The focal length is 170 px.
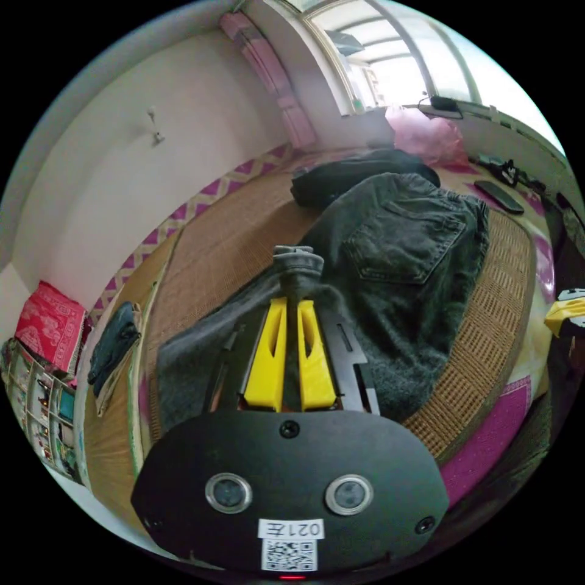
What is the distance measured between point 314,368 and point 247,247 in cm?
47.2

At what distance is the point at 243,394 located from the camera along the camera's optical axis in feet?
0.206

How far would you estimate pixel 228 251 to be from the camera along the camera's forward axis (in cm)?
51.9

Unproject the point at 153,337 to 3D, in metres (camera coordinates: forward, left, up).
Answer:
(0.404, 0.427, -0.118)

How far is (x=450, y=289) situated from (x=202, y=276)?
59.5 cm

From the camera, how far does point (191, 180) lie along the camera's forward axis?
1.203 meters

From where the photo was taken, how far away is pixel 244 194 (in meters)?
1.033

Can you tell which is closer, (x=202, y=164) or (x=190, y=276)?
(x=190, y=276)

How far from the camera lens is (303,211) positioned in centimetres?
49.3

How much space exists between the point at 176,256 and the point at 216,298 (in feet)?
2.169

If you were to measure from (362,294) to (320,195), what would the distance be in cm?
33.3

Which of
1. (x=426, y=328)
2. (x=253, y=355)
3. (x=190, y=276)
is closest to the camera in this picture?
(x=253, y=355)

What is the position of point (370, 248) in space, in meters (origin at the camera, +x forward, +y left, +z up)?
(0.248, -0.118, 0.077)

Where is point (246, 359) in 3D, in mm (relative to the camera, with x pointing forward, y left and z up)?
(76, 23, -29)

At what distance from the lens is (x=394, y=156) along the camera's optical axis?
32.0 cm

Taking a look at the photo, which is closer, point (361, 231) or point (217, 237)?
point (361, 231)

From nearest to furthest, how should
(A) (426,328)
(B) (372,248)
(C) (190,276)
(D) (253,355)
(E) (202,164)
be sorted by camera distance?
(D) (253,355)
(A) (426,328)
(B) (372,248)
(C) (190,276)
(E) (202,164)

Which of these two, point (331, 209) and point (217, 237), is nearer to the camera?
point (331, 209)

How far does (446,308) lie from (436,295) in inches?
0.83

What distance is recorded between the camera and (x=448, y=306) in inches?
6.22

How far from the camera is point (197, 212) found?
1.403 meters

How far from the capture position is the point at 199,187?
127.9 cm

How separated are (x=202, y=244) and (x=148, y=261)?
3.400 ft
